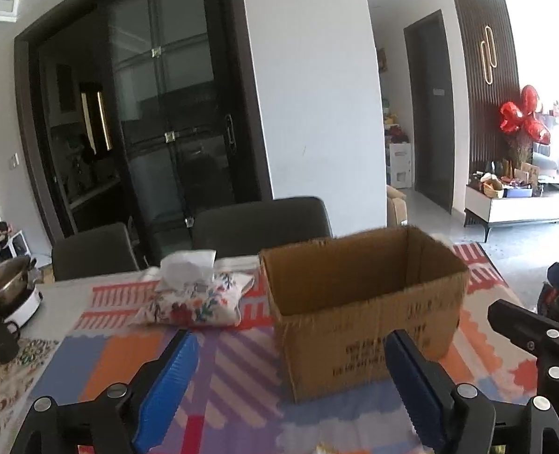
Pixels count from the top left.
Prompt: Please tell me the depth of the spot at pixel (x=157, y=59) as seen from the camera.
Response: 126.7 centimeters from the camera.

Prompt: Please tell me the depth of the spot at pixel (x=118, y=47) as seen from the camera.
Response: 120.7 centimeters from the camera.

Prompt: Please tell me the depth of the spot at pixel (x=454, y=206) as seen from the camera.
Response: 248.3 centimeters from the camera.

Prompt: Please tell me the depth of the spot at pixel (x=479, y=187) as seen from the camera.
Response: 195.2 centimeters from the camera.

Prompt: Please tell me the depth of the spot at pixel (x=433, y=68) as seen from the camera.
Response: 241.4 centimeters from the camera.

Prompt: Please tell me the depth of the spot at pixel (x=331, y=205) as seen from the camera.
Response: 147.6 centimeters from the camera.

